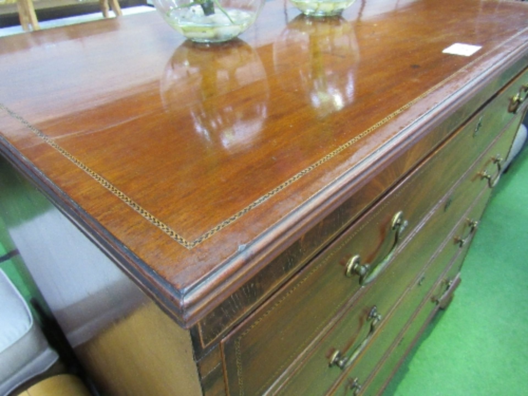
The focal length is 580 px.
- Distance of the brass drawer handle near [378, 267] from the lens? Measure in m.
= 0.698
